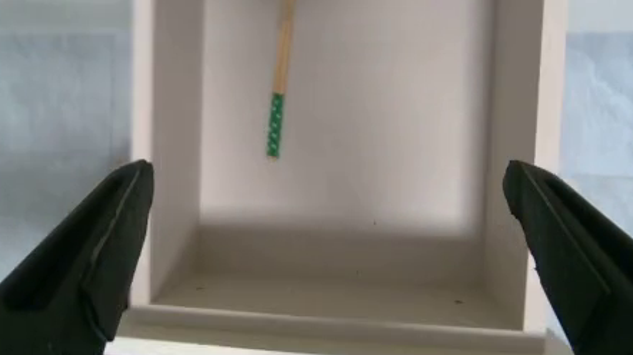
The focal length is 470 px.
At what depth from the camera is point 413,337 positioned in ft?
1.29

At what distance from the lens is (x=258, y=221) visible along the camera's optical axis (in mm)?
548

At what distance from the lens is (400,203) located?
542mm

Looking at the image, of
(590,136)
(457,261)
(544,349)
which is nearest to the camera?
(544,349)

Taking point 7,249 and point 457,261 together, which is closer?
point 457,261

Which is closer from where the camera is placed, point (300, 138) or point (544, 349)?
point (544, 349)

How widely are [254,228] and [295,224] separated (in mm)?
49

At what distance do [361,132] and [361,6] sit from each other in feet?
0.47

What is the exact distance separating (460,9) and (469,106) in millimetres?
110

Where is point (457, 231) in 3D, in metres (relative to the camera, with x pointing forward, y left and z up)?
(0.537, -0.159, -0.061)

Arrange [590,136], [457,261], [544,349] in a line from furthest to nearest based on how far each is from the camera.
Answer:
1. [590,136]
2. [457,261]
3. [544,349]

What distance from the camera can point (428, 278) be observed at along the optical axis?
533mm

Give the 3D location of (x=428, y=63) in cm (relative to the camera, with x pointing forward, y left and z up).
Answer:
(54.1, -12.7, 13.0)

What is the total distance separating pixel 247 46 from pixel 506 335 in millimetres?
396

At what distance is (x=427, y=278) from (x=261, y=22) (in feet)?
1.15

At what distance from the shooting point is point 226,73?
0.54 meters

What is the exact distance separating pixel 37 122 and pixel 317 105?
69.7 cm

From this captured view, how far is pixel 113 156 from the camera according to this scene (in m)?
0.93

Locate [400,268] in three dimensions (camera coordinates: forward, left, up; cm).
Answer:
(53.7, -9.4, -10.3)

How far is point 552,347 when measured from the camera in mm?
392

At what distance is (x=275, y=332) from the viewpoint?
1.319 feet

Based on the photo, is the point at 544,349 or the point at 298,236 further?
the point at 298,236

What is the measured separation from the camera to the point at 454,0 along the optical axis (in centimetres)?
53.6
